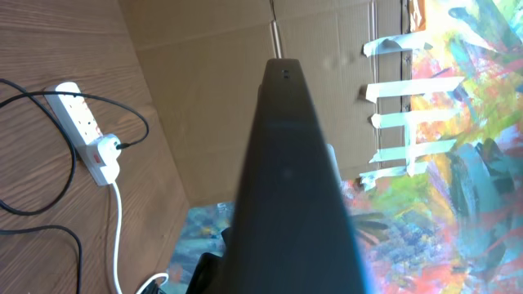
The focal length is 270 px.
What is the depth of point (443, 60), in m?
0.872
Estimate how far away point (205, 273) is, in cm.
18.8
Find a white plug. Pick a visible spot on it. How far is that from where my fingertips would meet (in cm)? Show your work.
Where the fingertips would meet: pixel (259, 241), depth ≈ 9.5 cm
White plug: pixel (95, 145), depth ≈ 48.4 cm
Forward = object depth - fingertip depth = 48.4 - 9.5 = 38.9 cm
Right of the fingertips ≈ -30.6 cm
Down from the fingertips ≈ -3.7 cm
Total distance = sqrt(forward^2 + right^2 + down^2) = sqrt(38.9^2 + (-30.6)^2 + (-3.7)^2) = 49.6 cm
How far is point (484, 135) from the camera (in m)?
0.987
